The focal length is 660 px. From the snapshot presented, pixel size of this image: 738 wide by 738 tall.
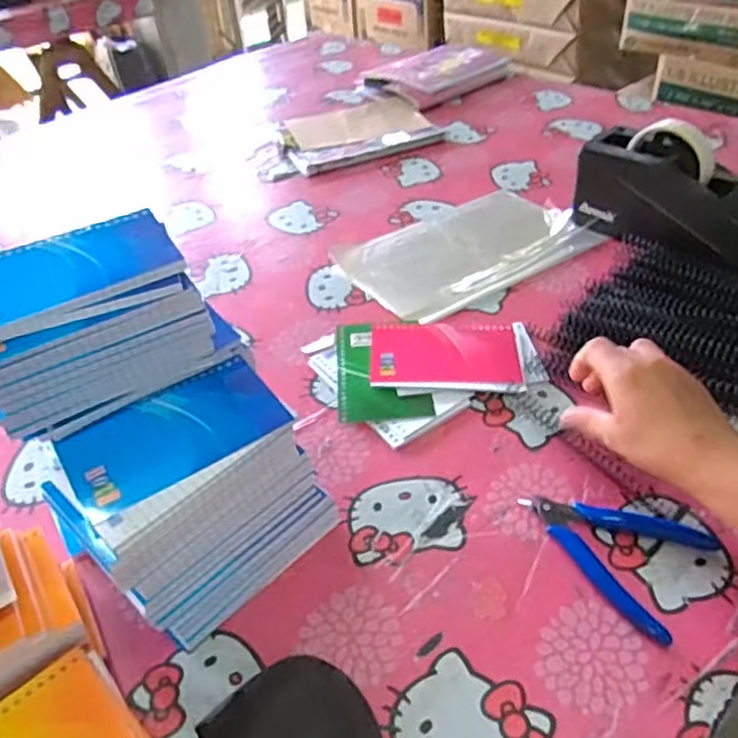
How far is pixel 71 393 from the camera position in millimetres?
405

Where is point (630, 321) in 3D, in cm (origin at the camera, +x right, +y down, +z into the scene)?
(23.2, -4.2, 58.9)

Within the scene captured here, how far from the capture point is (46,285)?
40.4 cm

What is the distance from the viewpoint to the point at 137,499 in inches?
14.95

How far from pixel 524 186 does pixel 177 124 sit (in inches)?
24.27

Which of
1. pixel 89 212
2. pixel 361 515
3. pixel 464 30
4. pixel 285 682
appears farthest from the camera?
pixel 464 30

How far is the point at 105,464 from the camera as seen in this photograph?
397 mm

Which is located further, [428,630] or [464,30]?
[464,30]

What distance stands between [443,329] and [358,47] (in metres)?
0.94

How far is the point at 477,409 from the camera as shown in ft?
1.80

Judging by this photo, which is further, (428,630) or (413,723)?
(428,630)

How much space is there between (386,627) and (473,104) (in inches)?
34.06

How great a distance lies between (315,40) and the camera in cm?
136.0

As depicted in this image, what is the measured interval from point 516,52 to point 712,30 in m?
0.66

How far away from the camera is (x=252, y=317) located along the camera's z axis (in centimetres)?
66.7

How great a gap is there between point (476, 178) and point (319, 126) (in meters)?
0.28

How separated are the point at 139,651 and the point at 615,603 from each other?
30.0 centimetres

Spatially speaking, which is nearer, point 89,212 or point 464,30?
point 89,212

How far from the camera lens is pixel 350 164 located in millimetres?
915

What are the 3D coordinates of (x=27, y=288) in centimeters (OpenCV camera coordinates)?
(-20.7, -4.9, 40.2)

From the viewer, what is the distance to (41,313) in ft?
1.27

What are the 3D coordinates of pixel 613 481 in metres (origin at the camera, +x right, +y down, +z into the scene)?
(0.178, 0.082, 0.484)

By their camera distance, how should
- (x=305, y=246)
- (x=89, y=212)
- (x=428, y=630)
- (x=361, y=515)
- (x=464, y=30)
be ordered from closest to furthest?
(x=428, y=630) → (x=361, y=515) → (x=305, y=246) → (x=89, y=212) → (x=464, y=30)
